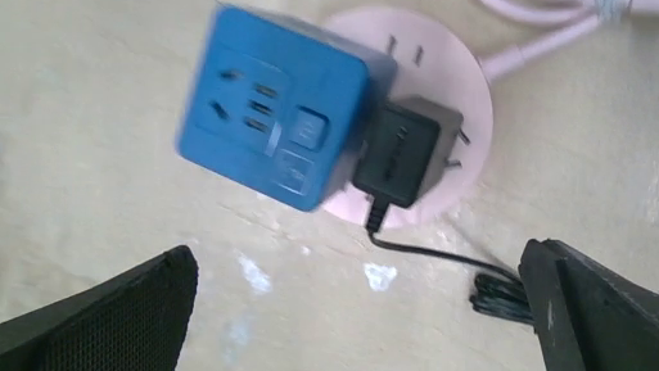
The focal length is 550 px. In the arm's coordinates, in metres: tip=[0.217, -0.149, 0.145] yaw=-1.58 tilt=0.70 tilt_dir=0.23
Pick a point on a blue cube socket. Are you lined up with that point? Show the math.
Blue cube socket: at (275, 111)
Where the gripper would land, going straight down: (405, 202)
Offset right in the image ≈ -0.044 m
Offset up in the image ≈ 0.033 m
Image right, in the arm's axes = (cos(yaw), sin(yaw)) = (cos(-1.58), sin(-1.58)) = (-0.009, -1.000)
Image up, in the arm's axes = (-sin(yaw), cos(yaw)) = (1.000, -0.009)
Move = offset right × image right + offset up × image up = -0.044 × (-0.009, -1.000) + 0.033 × (1.000, -0.009) = (0.033, 0.044) m
Target = tip + move = (0.217, -0.149) + (0.033, 0.044) = (0.250, -0.105) m
Length of the move = √(0.033² + 0.044²) = 0.055 m
Lined up (within 0.02 m)? 0.055 ≥ 0.02, so no
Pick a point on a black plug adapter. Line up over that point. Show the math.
Black plug adapter: at (405, 149)
Where the gripper would land, going straight down: (405, 202)
Offset right in the image ≈ 0.000 m
Offset up in the image ≈ 0.019 m
Image right, in the arm's axes = (cos(yaw), sin(yaw)) = (cos(-1.58), sin(-1.58)) = (-0.009, -1.000)
Image up, in the arm's axes = (-sin(yaw), cos(yaw)) = (1.000, -0.009)
Move = offset right × image right + offset up × image up = 0.000 × (-0.009, -1.000) + 0.019 × (1.000, -0.009) = (0.019, 0.000) m
Target = tip + move = (0.217, -0.149) + (0.019, 0.000) = (0.236, -0.149) m
Length of the move = √(0.019² + 0.000²) = 0.019 m
Lined up already (within 0.02 m)? 0.019 < 0.02, so yes
